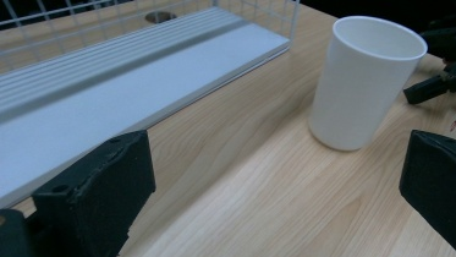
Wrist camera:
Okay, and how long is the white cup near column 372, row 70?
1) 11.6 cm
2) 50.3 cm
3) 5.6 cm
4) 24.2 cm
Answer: 1
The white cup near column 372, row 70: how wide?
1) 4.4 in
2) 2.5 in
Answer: 2
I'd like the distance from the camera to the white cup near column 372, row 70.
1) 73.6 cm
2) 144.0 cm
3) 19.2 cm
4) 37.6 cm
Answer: 3
